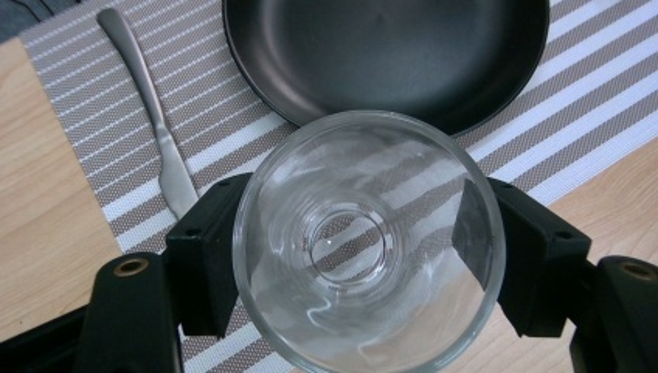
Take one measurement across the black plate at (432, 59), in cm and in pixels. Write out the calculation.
Actual span ≈ 18.3 cm
Opposite edges: (239, 67), (534, 67)
Span in the image = 534 − 239 = 295 px
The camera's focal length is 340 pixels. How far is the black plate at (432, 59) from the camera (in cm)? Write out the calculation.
Distance = focal length × actual span / span in the image = 340 × 18.3 / 295 = 21.1 cm
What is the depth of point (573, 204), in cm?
21.6
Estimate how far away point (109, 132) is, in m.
0.231
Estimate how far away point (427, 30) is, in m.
0.233
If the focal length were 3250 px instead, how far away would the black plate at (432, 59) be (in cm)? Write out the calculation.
Distance = focal length × actual span / span in the image = 3250 × 18.3 / 295 = 201.6 cm
